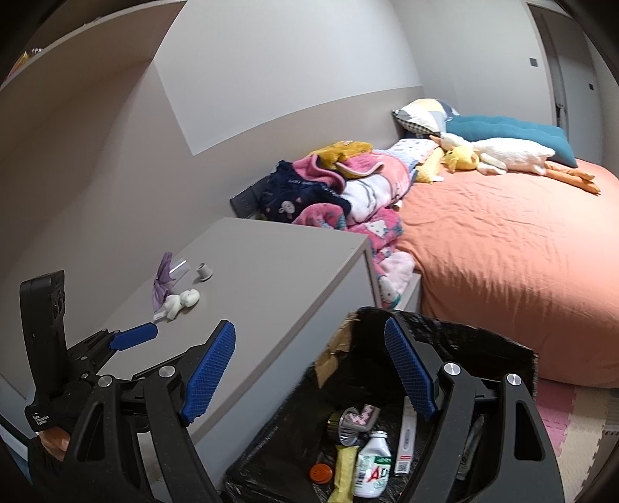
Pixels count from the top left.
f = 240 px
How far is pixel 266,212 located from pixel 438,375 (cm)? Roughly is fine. 71cm.
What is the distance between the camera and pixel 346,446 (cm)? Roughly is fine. 35cm.
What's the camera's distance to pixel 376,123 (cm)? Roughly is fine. 124cm.
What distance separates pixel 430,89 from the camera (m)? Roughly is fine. 1.83m.
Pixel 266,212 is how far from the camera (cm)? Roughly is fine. 72cm.
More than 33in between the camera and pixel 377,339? Nope.
